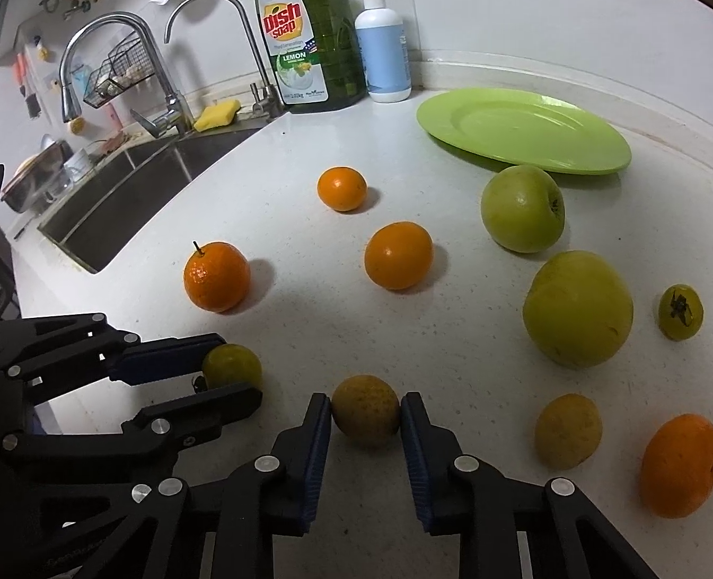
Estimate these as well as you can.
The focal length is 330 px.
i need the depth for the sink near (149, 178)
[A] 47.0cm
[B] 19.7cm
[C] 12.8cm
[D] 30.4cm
A
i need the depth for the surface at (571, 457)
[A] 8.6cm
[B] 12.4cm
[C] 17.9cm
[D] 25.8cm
A
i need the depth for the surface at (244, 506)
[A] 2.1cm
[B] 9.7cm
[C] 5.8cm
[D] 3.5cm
C
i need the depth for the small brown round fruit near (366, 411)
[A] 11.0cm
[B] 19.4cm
A
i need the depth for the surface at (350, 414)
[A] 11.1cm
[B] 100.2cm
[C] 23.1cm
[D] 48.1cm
A
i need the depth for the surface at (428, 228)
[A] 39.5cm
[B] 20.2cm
B
